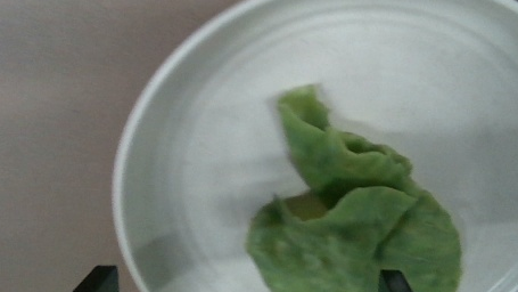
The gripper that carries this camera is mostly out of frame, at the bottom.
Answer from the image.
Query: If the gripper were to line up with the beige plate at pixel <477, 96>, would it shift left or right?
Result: Right.
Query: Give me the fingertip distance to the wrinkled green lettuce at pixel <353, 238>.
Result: 5cm.
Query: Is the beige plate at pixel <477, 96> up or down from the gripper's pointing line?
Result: Up.
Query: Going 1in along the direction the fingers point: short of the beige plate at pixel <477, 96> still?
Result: No.
